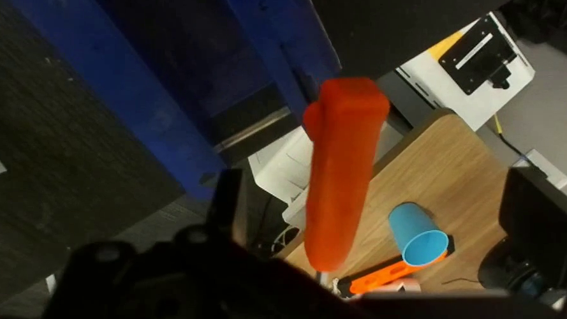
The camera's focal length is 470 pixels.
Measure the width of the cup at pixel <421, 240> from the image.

7.2 centimetres.

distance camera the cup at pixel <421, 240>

75.4 centimetres.

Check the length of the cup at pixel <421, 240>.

10.4 centimetres.

